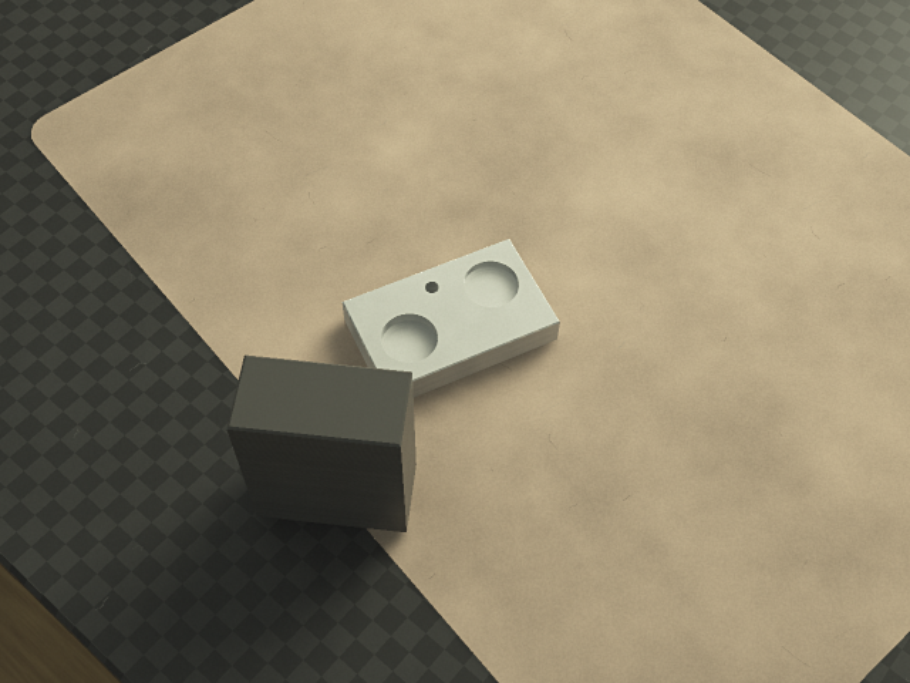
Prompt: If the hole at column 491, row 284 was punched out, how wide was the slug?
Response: roughly 22 millimetres

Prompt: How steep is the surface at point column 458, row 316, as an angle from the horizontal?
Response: roughly 0°

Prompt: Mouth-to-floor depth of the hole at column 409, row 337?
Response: roughly 5 millimetres

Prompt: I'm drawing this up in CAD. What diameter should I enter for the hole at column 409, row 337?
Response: roughly 22 millimetres

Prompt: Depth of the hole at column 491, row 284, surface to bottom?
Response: roughly 3 millimetres

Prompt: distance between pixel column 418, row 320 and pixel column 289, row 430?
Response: roughly 107 millimetres

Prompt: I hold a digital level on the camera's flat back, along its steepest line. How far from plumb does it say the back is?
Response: roughly 59°

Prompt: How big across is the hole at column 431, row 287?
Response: roughly 6 millimetres

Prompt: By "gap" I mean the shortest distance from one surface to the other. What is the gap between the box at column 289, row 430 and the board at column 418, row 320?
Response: roughly 23 millimetres

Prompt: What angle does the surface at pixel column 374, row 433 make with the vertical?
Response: roughly 89°

